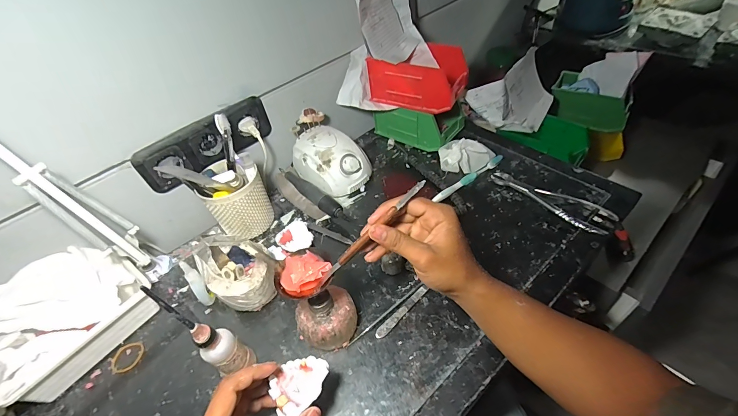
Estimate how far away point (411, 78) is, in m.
0.598
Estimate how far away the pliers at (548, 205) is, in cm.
55.3
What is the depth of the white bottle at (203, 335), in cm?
36.6
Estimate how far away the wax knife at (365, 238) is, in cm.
36.7
